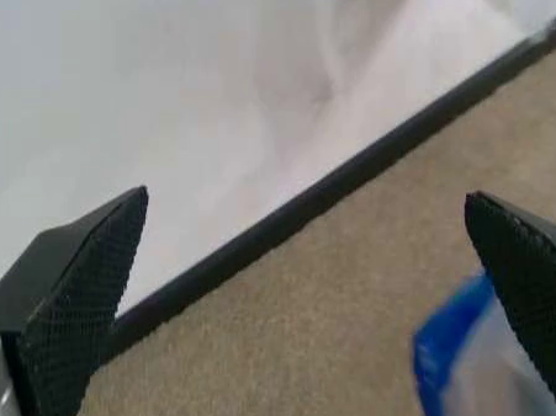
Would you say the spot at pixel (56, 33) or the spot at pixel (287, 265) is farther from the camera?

spot at pixel (287, 265)

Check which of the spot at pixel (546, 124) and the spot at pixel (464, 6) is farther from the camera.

spot at pixel (546, 124)

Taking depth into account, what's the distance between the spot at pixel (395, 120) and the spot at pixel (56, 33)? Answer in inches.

15.6

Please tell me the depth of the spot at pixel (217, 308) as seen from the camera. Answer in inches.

20.3

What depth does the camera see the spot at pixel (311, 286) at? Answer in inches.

20.2

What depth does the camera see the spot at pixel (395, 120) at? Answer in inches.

20.5

